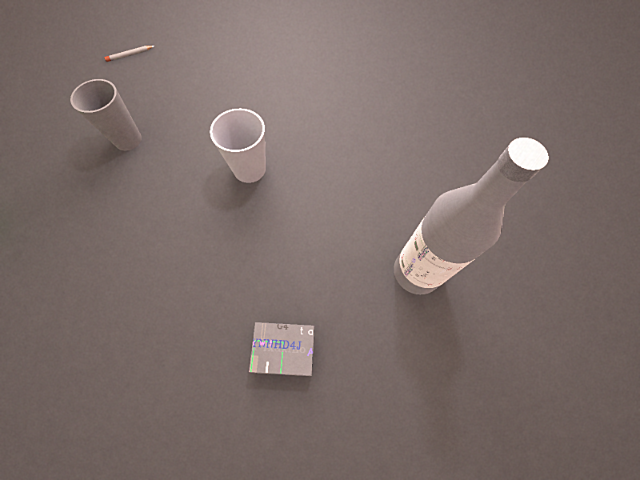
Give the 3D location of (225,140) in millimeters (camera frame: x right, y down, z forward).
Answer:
(-156, -163, 553)

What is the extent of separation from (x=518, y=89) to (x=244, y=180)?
585mm

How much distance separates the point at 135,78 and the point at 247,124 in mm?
324

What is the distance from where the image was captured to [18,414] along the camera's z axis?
0.451 m

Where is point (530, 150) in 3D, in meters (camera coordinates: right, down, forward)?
(0.162, -0.069, 0.260)

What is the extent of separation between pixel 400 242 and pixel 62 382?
1.752 feet

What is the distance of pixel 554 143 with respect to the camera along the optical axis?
25.09 inches

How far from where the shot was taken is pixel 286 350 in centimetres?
46.0

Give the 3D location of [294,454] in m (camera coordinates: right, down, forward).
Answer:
(-0.033, 0.278, 0.438)

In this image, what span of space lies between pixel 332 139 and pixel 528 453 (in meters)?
0.564

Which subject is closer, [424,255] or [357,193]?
[424,255]

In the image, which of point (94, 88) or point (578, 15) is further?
point (578, 15)

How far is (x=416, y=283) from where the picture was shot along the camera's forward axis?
0.480 meters

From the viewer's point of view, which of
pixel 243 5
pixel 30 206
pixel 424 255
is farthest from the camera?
pixel 243 5

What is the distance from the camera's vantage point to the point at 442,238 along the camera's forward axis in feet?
1.162

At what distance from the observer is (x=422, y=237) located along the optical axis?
39.6 centimetres

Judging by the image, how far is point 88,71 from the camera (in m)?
0.691

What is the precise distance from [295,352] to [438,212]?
262mm

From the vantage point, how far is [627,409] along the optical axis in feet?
1.521

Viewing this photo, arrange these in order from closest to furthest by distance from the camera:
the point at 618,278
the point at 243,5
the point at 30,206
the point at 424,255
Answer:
the point at 424,255, the point at 618,278, the point at 30,206, the point at 243,5

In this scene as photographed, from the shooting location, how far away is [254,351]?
18.05 inches

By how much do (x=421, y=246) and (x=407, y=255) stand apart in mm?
55
